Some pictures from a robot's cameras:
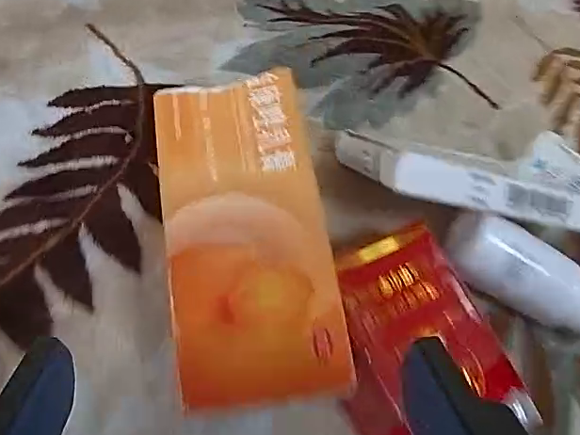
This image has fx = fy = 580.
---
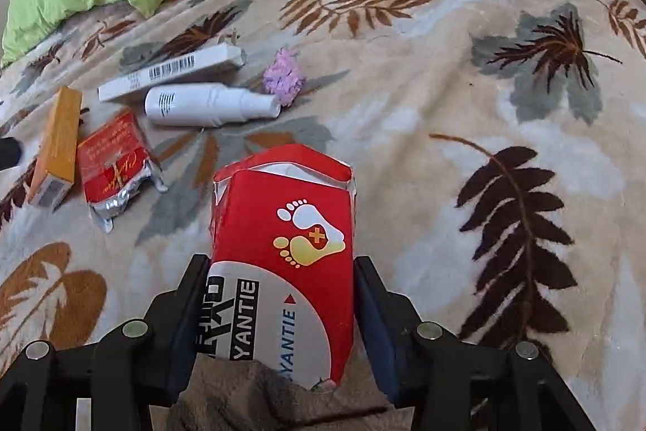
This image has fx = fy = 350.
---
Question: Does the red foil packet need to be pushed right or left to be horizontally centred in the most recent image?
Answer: right

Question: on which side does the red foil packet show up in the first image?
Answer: right

